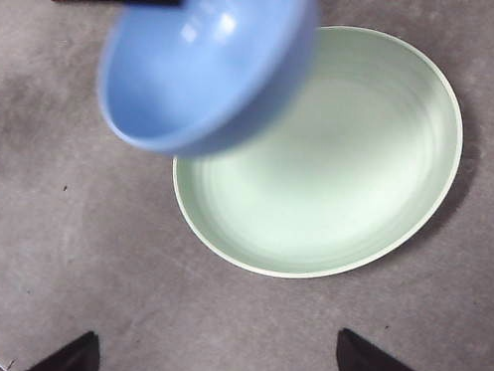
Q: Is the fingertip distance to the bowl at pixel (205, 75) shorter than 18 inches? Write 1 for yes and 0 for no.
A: 1
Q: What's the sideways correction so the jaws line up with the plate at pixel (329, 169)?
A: right 3.2 inches
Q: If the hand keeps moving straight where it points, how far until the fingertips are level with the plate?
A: ~8.7 inches
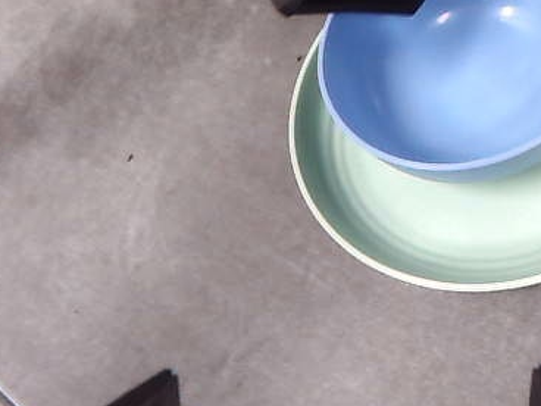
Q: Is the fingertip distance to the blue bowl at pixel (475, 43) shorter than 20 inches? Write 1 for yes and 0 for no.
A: 1
